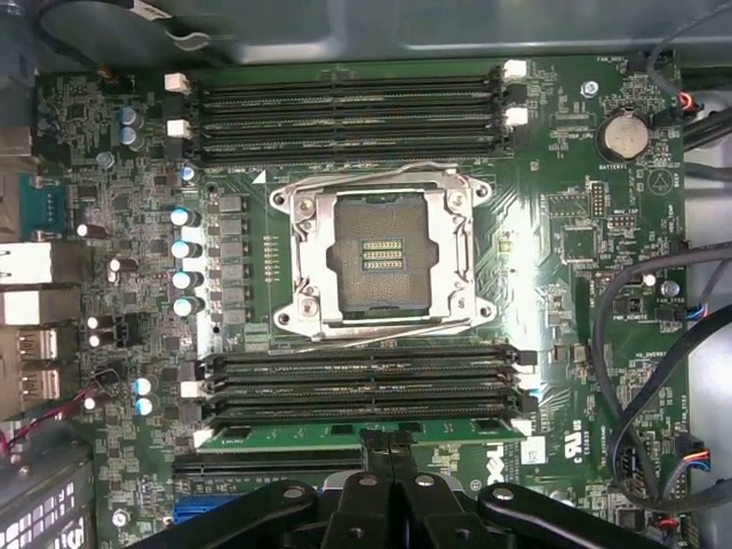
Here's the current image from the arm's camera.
Straight-line distance, the ram @ (285, 431) to the point at (637, 418): 164 millimetres.
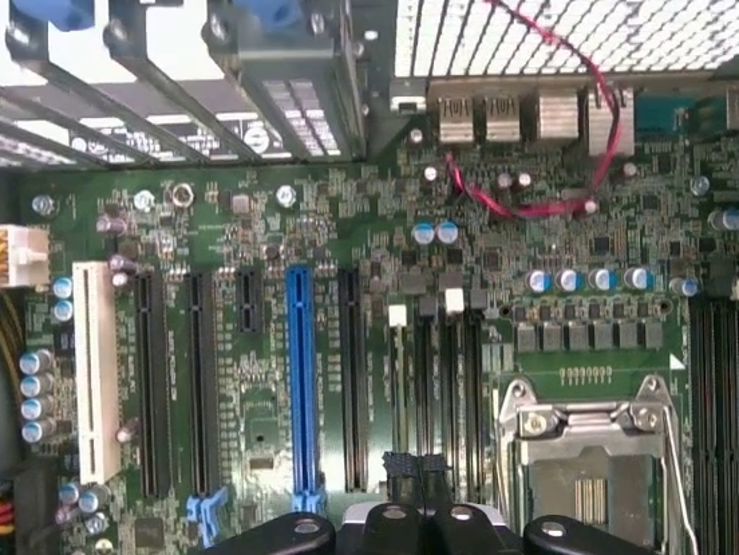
Straight-line distance, the point at (85, 346) to the silver CPU socket @ (592, 461): 207 millimetres.
